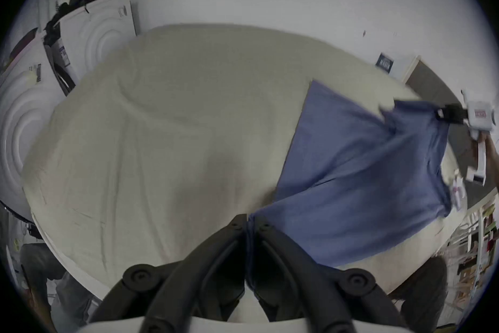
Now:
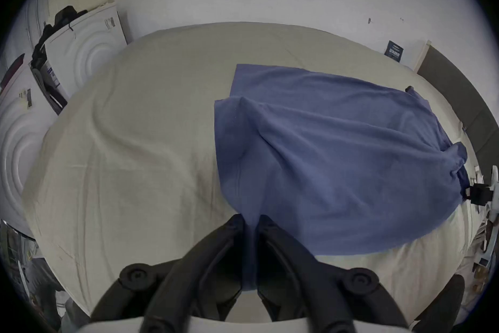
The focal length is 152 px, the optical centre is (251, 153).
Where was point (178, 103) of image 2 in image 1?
[209, 91]
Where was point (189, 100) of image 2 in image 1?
[217, 90]
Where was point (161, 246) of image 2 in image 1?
[202, 188]
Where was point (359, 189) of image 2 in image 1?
[338, 158]
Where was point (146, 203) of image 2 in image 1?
[190, 158]
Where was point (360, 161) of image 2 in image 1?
[339, 142]
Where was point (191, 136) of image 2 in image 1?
[224, 115]
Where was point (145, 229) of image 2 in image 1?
[188, 177]
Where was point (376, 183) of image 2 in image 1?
[351, 157]
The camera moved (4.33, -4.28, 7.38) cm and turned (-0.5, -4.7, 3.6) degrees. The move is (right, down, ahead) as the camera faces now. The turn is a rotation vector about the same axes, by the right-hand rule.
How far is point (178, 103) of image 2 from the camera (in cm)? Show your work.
In image 1: (209, 91)
Lens distortion: too large to triangulate
Estimated depth: about 20.8 cm
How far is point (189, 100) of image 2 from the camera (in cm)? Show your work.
In image 1: (217, 90)
Lens distortion: too large to triangulate
Estimated depth: about 21.1 cm
